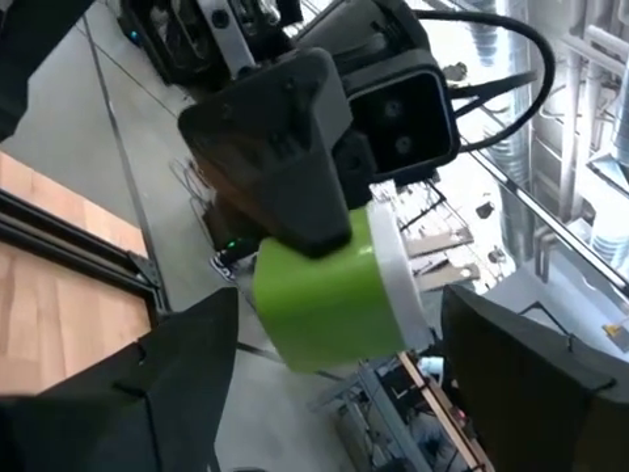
(1) Compare the depth of point <562, 142> and the block @ <326, 296>; which is closer to the camera?
1) the block @ <326, 296> 2) point <562, 142>
Solution: 1) the block @ <326, 296>
(2) distance the block @ <326, 296> and point <562, 142>
1) 4.53 m 2) 2.97 m
Solution: 1) 4.53 m
(3) Camera-to-point <336, 411> range?
1) 3.61 m 2) 7.06 m
Solution: 1) 3.61 m
(4) How far is point <194, 24> away from point <24, 215>?
1) 0.53 m 2) 1.04 m
Solution: 1) 0.53 m
(5) So how far away from us is point <248, 182> in this picture?
1) 0.61 m 2) 0.13 m 3) 0.06 m 4) 0.28 m
Solution: 2) 0.13 m
